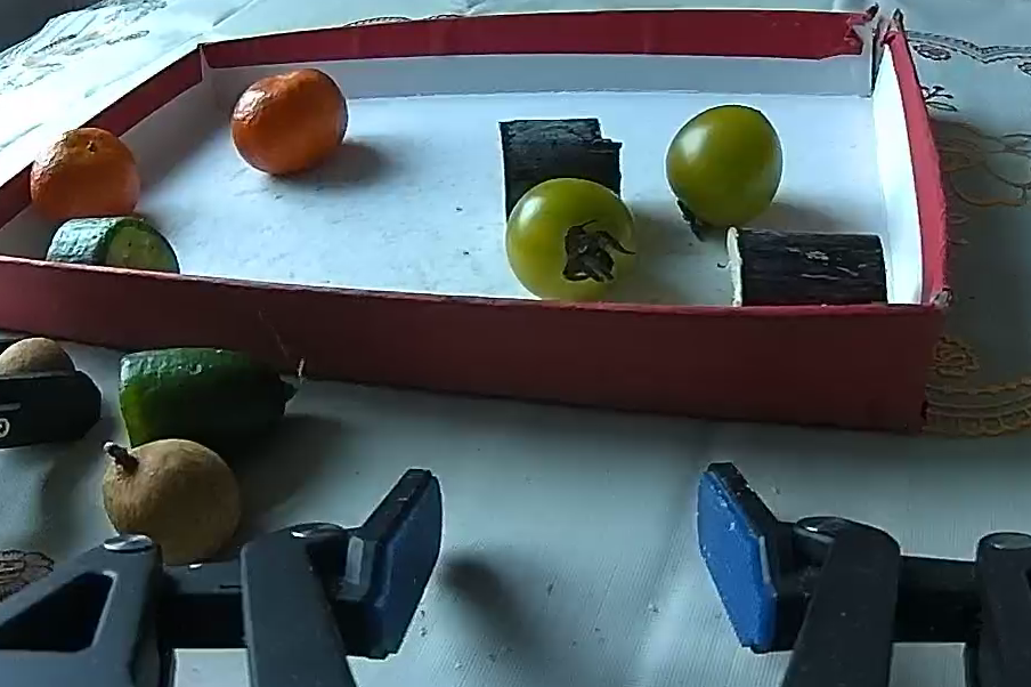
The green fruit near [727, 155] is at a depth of 24.0 centimetres.
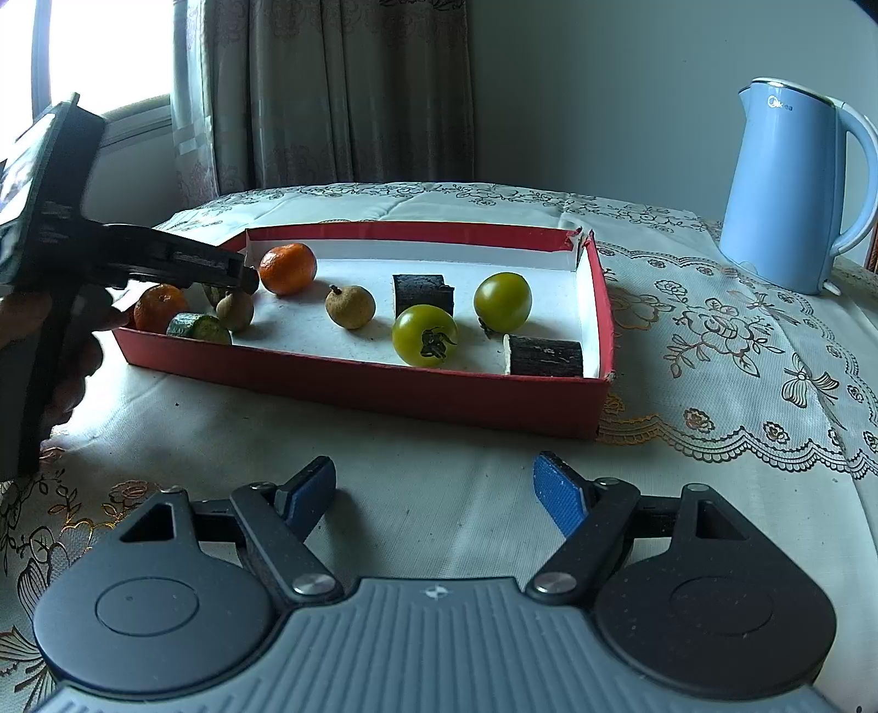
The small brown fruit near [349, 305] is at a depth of 24.3 centimetres.
